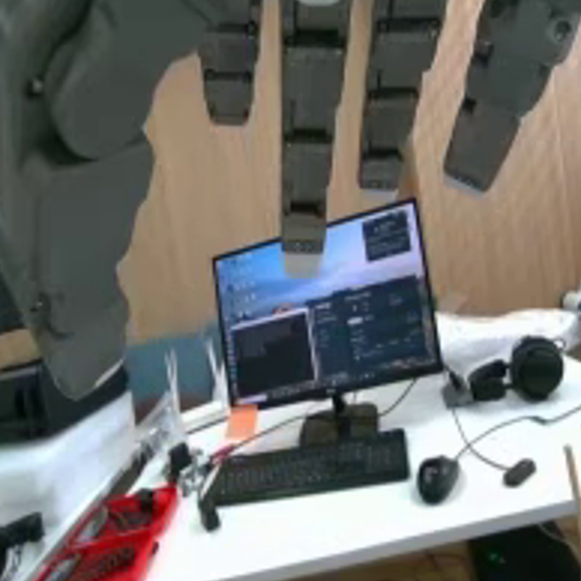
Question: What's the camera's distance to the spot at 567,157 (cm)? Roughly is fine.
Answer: I'd estimate 237cm.

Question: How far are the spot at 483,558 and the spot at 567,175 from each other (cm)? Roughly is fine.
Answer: 208cm

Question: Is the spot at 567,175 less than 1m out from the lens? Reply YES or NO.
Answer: NO

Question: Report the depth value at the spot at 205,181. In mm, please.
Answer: 2703mm from the camera.

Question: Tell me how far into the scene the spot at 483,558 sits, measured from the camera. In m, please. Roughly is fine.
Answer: Looks like 0.98m.

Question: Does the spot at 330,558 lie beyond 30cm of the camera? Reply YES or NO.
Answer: YES

